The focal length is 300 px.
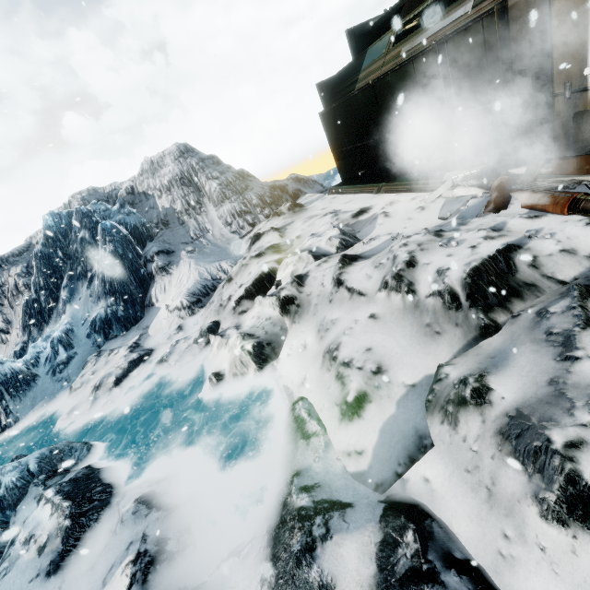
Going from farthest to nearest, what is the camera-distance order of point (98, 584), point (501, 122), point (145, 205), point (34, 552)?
point (145, 205)
point (501, 122)
point (34, 552)
point (98, 584)

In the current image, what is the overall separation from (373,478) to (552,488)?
160 centimetres

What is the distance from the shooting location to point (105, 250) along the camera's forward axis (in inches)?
496

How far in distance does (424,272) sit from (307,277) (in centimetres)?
260

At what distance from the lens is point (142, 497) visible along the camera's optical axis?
432 centimetres

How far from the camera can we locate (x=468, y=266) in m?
3.64

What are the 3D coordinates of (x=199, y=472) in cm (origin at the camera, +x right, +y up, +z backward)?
(-147, -274, -455)

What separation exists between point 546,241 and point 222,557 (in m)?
5.52

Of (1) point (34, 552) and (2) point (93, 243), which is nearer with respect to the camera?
(1) point (34, 552)

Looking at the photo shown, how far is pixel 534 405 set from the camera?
2451 mm

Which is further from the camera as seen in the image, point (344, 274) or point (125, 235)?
point (125, 235)

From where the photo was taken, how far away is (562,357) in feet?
8.54

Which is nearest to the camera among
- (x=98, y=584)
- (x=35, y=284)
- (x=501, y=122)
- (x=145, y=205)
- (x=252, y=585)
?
(x=252, y=585)

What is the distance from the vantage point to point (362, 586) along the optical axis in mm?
2416

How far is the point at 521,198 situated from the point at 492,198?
48cm

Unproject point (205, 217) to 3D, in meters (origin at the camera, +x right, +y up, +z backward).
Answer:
(-4.25, 3.69, -13.96)

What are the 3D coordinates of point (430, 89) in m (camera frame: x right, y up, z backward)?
(3.10, 4.71, -6.78)

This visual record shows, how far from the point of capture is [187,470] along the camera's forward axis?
4.62 metres

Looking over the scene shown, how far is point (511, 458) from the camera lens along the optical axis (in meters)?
2.47

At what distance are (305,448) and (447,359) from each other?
83.8 inches

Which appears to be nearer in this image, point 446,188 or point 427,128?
point 446,188

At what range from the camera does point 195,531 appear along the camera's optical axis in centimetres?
371

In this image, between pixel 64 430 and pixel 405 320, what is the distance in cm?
850
